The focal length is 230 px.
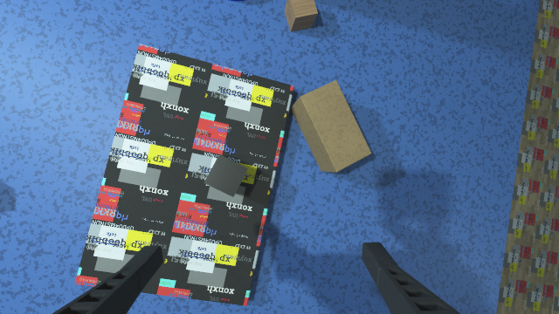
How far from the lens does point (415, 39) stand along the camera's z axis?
1.017 feet

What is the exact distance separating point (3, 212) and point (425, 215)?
0.473 metres

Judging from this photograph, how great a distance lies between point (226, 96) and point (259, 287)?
8.67 inches

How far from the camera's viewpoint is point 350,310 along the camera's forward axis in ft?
0.922

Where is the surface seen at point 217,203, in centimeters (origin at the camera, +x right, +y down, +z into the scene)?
(-6.6, 5.0, 24.7)

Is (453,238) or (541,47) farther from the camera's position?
(541,47)

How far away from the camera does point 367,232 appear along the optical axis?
0.288 m

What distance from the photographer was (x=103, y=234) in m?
0.229

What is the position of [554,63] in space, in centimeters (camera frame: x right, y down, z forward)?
(159.5, -54.5, 133.7)

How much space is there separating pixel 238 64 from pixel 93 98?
6.25 inches

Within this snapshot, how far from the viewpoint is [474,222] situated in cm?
31.3

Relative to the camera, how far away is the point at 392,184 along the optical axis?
29.6 cm

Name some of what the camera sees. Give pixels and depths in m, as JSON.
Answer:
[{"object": "book", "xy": [174, 169], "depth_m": 0.241}, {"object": "block", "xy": [226, 175], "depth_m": 0.219}, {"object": "box", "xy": [330, 128], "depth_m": 0.234}]

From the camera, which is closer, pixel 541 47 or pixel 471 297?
pixel 471 297

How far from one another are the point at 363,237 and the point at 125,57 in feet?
1.141

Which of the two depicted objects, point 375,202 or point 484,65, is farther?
point 484,65

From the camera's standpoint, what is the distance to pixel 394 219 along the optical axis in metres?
0.295

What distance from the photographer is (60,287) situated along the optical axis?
23.5 centimetres
